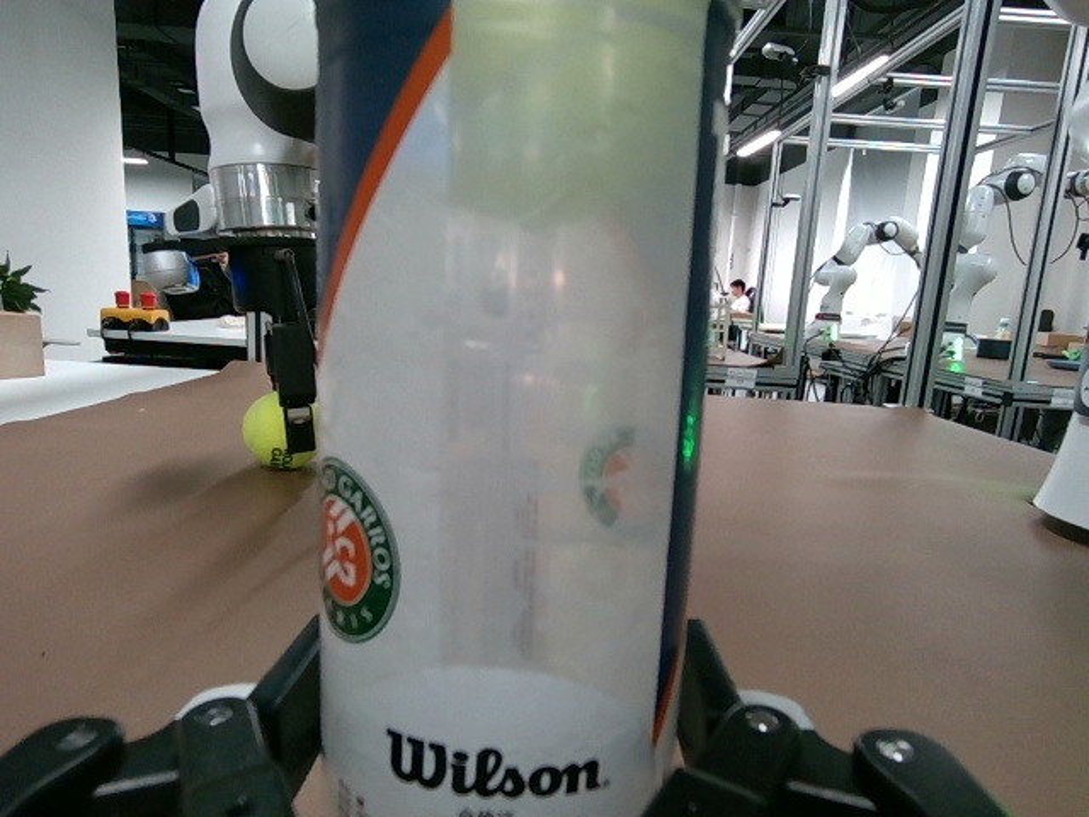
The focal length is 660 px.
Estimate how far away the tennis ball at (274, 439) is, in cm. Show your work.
True size ≈ 6.6 cm
Endpoints: (251, 405), (294, 468)
Size in pixels = √((294 - 251)² + (468 - 405)²) = 76 px
Depth = focal length · true size / size in pixels = 660 · 6.6 / 76 = 57.3 cm
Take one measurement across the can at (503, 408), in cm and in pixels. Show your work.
True size ≈ 6.0 cm
Endpoints: (324, 408), (700, 408)
Size in pixels = 700 - 324 = 376 px
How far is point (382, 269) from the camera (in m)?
0.09
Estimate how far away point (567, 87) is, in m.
0.09
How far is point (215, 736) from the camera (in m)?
0.10
